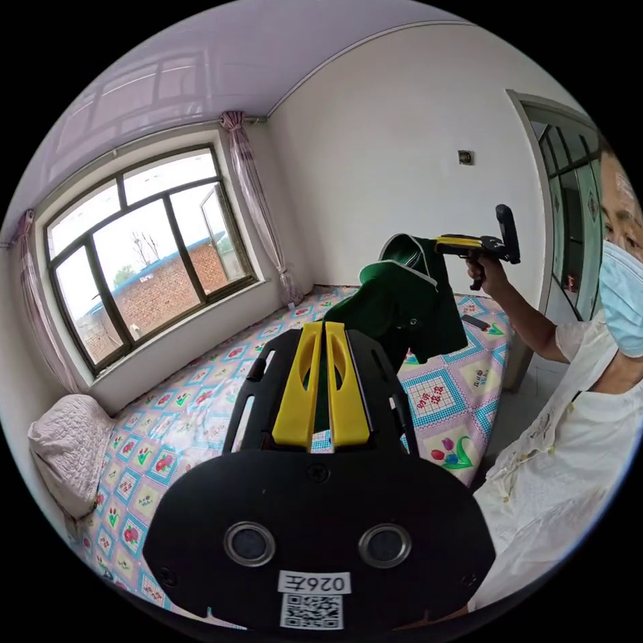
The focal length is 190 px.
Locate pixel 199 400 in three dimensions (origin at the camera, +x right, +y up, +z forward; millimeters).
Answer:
(-893, -565, 1154)

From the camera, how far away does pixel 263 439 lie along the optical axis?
2.33 inches

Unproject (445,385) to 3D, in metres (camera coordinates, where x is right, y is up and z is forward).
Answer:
(0.594, -0.301, 0.768)

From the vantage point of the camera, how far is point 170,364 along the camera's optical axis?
1.574 metres

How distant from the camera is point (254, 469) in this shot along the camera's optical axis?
0.146 feet

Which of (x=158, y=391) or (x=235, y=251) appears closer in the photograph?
(x=158, y=391)

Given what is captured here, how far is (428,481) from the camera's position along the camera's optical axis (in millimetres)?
40

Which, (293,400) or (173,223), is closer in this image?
(293,400)

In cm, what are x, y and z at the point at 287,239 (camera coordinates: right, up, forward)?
(-39.6, 95.7, 210.1)

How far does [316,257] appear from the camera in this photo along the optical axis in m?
2.233

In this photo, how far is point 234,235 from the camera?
6.476 feet

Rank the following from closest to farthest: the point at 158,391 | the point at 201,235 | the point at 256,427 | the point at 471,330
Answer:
the point at 256,427, the point at 471,330, the point at 158,391, the point at 201,235

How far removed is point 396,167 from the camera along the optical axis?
1104 millimetres

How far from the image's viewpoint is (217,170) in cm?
160.1

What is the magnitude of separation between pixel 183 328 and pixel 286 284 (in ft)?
4.052

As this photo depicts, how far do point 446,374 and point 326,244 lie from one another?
1.736 m

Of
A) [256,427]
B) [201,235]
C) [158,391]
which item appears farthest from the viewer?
[201,235]

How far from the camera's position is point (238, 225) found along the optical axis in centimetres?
194.0

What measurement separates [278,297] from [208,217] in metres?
1.292

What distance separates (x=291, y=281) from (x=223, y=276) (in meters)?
0.831

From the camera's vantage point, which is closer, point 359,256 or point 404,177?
point 404,177

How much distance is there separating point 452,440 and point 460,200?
141.2 centimetres

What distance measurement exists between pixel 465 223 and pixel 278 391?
1548mm
